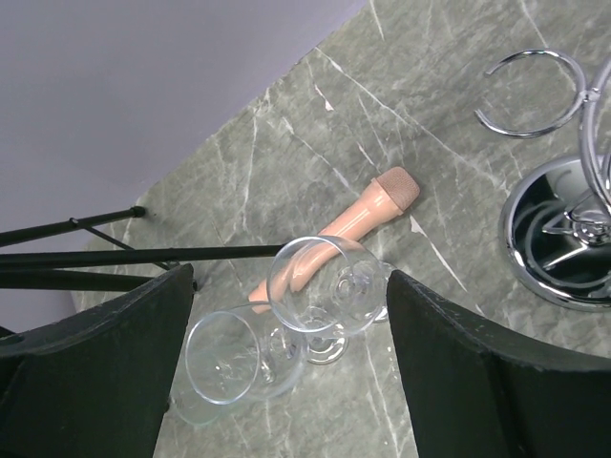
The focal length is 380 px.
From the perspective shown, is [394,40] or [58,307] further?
[58,307]

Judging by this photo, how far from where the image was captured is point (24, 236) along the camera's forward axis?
1.120ft

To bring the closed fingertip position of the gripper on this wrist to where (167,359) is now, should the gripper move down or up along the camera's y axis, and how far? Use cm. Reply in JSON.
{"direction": "down", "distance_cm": 2.4}

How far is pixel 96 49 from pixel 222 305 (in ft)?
1.076

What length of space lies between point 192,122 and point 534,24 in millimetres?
432

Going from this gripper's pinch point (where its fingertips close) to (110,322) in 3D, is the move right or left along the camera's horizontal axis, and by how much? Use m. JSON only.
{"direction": "left", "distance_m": 0.040}

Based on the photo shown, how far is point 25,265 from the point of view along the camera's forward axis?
0.278 metres

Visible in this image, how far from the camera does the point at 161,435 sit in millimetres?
494

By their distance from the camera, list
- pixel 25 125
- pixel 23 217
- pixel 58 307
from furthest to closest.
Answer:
pixel 58 307
pixel 23 217
pixel 25 125

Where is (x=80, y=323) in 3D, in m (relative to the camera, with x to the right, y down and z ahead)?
(-0.053, 0.022, 0.087)

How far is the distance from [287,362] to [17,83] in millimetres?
418

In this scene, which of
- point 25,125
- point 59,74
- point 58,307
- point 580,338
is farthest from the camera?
point 58,307

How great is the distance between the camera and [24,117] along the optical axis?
0.415 m

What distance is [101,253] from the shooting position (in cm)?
31.3

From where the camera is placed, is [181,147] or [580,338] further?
[181,147]

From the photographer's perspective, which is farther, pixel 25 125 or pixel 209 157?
pixel 209 157

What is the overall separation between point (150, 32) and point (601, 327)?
21.03 inches

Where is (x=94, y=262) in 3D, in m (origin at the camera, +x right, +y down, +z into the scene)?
(-0.174, 0.026, 0.308)

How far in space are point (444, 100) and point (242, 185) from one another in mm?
276

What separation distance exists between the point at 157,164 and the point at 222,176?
10.9cm

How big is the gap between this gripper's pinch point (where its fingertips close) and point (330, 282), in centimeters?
29.7

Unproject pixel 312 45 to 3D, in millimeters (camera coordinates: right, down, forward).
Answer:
(11, -254, 507)

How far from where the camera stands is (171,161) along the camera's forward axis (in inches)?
22.14

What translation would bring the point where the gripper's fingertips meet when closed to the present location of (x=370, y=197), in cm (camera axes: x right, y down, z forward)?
(7.6, -5.4, 24.3)

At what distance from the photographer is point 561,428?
0.053 meters

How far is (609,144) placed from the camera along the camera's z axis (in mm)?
356

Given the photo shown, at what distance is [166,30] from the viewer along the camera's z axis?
0.407m
